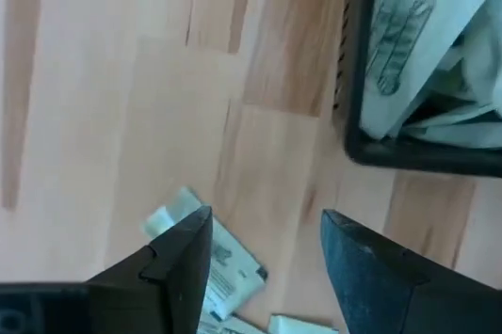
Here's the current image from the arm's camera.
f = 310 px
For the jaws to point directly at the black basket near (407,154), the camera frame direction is up.
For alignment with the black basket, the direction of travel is right.
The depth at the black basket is 9.7 centimetres.
